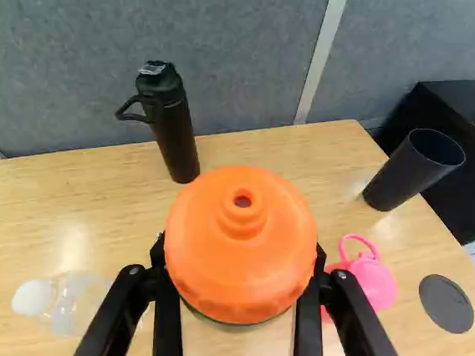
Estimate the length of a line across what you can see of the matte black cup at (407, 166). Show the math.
Physical size ≈ 8.6 cm
Endpoints: (396, 149), (423, 189)
Size in the image = √((423 - 396)² + (189 - 149)²) = 48 px
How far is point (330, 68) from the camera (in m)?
0.522
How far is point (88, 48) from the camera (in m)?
0.383
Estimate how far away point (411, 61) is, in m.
0.548
